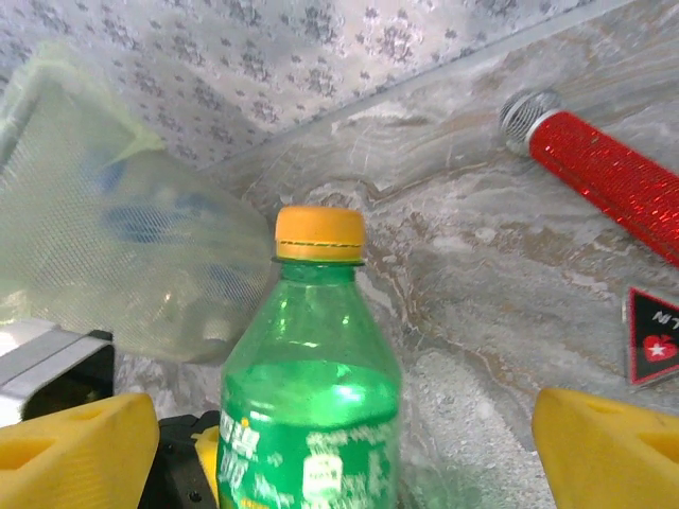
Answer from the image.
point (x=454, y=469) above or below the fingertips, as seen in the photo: below
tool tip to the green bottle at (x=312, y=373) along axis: 1.0 in
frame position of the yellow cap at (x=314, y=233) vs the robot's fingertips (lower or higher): higher
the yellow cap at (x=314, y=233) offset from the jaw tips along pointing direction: 2.2 in
